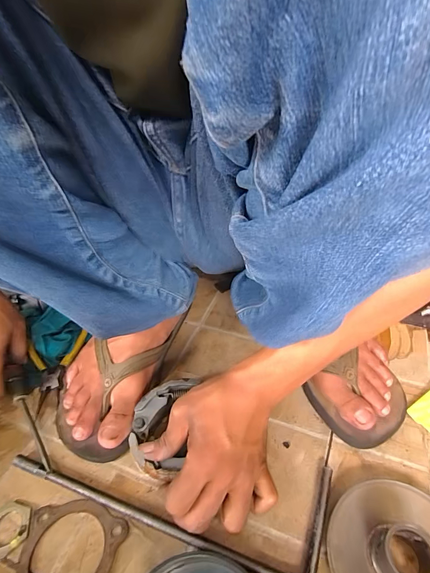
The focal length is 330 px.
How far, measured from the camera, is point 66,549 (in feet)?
0.907

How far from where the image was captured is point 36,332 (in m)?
0.412

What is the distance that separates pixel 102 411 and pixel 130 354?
2.65 inches

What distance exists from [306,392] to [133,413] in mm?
192

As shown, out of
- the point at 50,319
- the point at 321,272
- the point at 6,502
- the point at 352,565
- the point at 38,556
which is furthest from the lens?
the point at 50,319

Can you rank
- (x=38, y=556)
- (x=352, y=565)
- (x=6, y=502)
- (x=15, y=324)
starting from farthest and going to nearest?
(x=15, y=324) → (x=6, y=502) → (x=38, y=556) → (x=352, y=565)

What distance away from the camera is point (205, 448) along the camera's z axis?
260 mm

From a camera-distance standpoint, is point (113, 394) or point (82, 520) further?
point (113, 394)

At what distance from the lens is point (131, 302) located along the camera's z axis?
298 millimetres

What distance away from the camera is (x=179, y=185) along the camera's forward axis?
317 millimetres

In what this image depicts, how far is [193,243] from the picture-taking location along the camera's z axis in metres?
0.345

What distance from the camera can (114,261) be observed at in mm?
317

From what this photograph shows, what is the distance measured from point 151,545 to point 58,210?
28.6cm

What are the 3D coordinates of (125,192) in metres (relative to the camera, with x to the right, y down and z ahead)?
(-0.072, -0.075, 0.280)

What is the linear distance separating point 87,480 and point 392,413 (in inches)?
12.64

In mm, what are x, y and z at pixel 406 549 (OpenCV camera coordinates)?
(165, 226, 248)

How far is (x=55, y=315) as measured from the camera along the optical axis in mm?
418

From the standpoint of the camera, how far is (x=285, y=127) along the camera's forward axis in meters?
0.086

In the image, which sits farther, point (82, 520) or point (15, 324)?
point (15, 324)

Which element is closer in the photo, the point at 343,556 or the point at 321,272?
the point at 321,272

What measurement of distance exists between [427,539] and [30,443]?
1.280 feet

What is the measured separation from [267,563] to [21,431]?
29.4 cm

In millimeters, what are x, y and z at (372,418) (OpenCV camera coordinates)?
(161, 135, 310)
